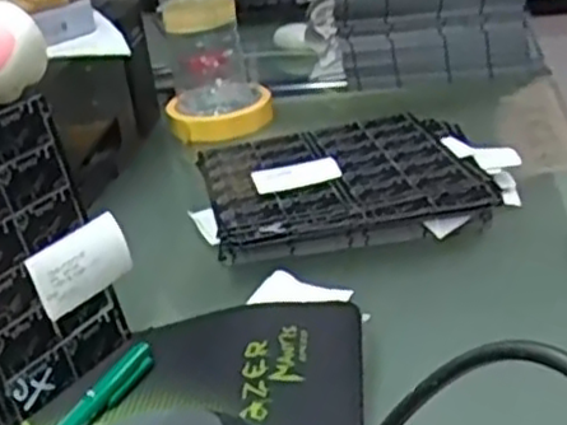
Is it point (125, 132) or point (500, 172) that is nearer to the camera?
point (500, 172)

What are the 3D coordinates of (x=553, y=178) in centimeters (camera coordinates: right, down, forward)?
(18.9, -2.4, 59.4)

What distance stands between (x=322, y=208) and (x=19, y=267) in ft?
0.622

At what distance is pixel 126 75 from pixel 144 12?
97 mm

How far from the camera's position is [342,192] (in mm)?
538

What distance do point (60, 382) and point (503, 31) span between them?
506 millimetres

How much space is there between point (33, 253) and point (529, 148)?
1.261ft

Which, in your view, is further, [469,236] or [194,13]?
[194,13]

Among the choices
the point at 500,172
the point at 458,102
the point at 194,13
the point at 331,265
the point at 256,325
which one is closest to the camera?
the point at 256,325

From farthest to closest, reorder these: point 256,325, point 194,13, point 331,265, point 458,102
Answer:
point 458,102 → point 194,13 → point 331,265 → point 256,325

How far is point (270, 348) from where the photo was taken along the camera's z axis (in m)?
0.427

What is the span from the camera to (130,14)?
0.747 metres

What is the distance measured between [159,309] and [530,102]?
36.2 centimetres

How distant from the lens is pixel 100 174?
626mm

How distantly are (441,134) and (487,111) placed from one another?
0.529ft

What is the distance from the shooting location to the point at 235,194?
556mm

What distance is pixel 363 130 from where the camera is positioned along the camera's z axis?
2.060 ft

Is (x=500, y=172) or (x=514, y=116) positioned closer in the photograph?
(x=500, y=172)

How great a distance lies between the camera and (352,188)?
540mm

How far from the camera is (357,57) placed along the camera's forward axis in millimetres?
775

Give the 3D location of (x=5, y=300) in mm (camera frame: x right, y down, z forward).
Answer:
(-133, 42, 408)

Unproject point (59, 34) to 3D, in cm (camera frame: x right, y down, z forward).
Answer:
(-15.6, -12.3, 58.7)

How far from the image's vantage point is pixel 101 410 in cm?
41.3
